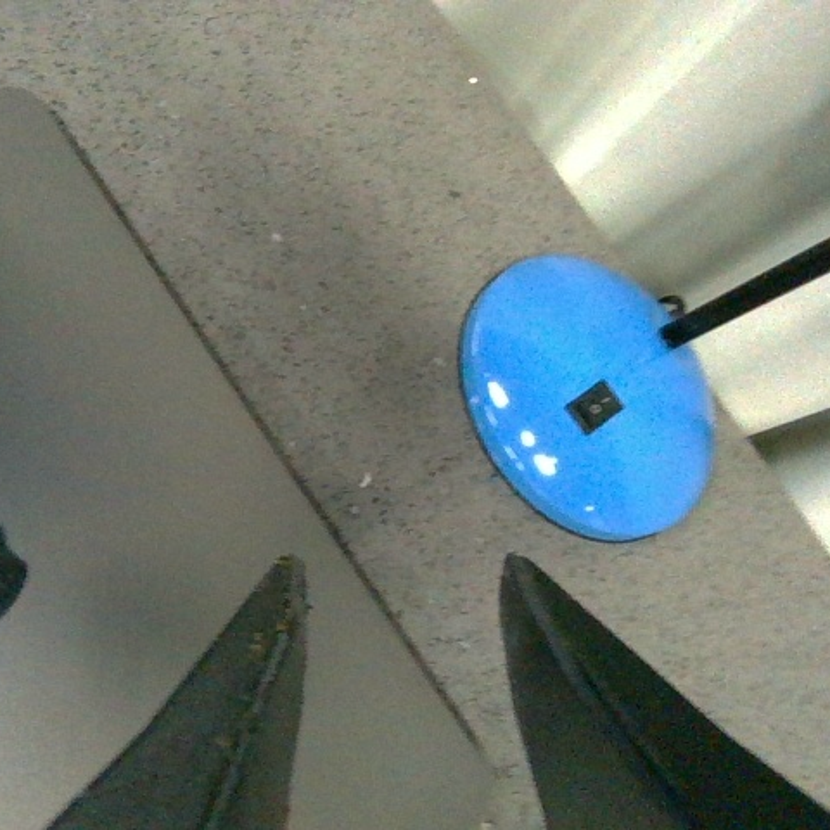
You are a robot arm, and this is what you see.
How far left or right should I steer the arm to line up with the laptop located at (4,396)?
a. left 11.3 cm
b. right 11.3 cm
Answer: a
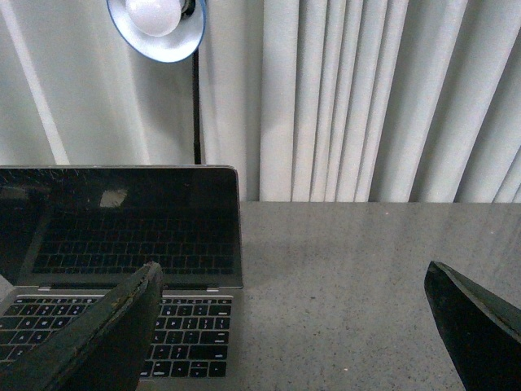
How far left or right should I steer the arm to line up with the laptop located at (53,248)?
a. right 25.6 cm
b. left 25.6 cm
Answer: b
